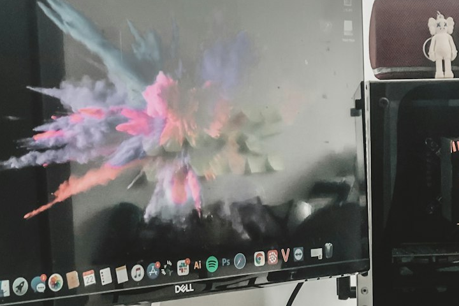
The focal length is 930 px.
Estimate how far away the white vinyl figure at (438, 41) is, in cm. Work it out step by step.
Edges: (439, 11), (438, 79)
Actual size ~ 8.8 cm
Size in the image = sqrt((439 - 438)**2 + (79 - 11)**2) = 68 px
Depth = focal length * actual size / size in the image = 930 * 8.8 / 68 = 120.4 cm
